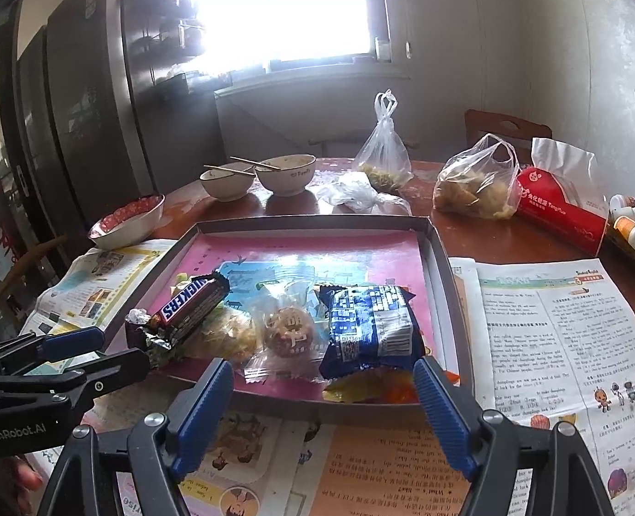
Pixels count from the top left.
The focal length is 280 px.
(1) What's the distance to the round pastry at [290, 332] from the camera position?
Solution: 6.3 inches
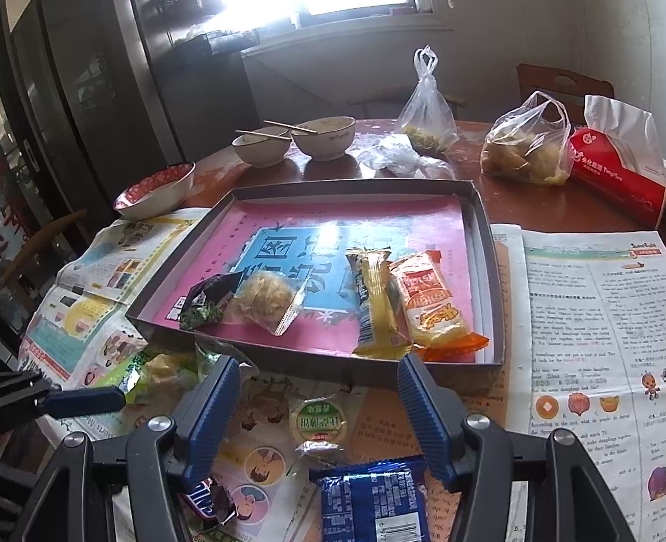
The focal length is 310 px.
(2) What's the distance to the spot at pixel [233, 133] from the camera position?
Solution: 46.5 inches
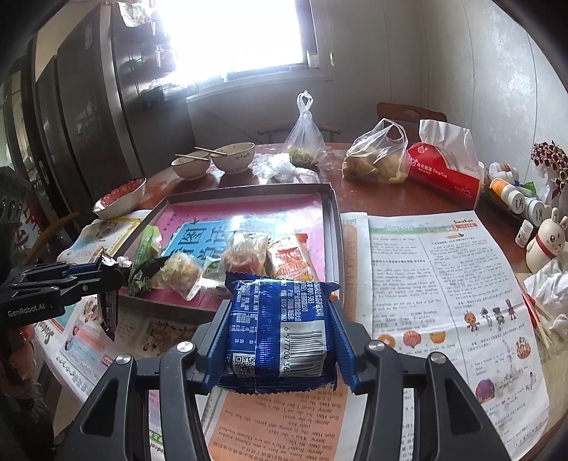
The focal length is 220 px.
(3) What's the distance to the bar at [110, 309] from the camera position?
Solution: 5.8 inches
